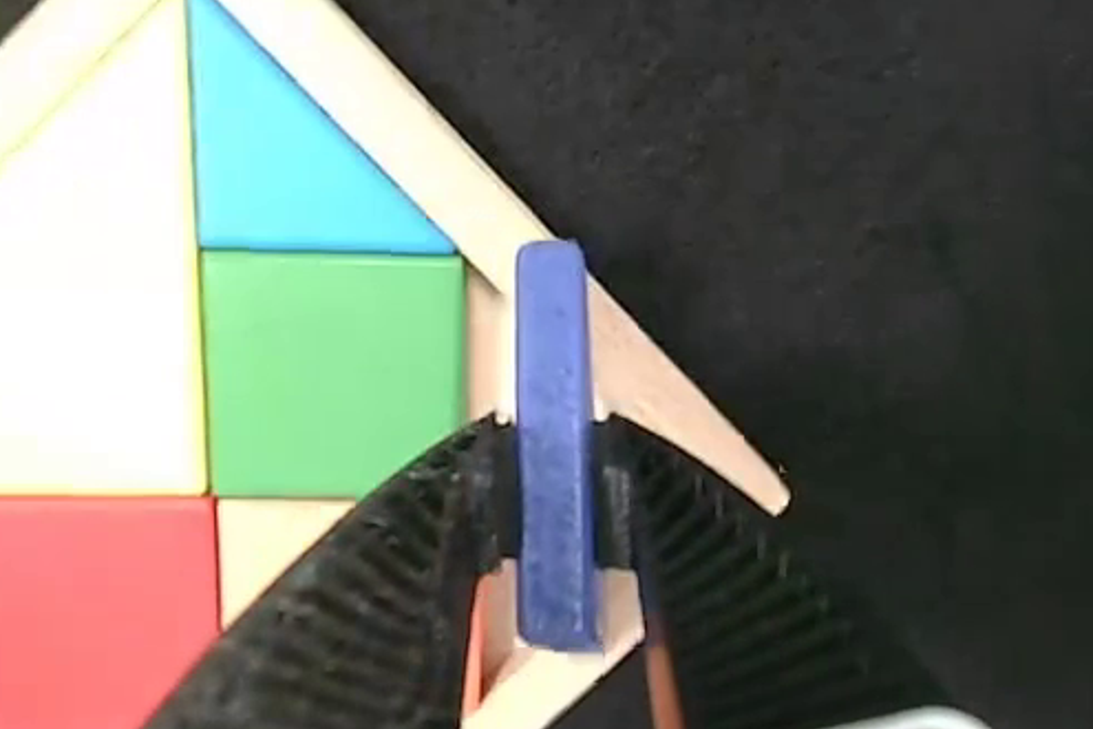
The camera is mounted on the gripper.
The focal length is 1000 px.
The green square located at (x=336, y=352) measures 3.6 centimeters across.
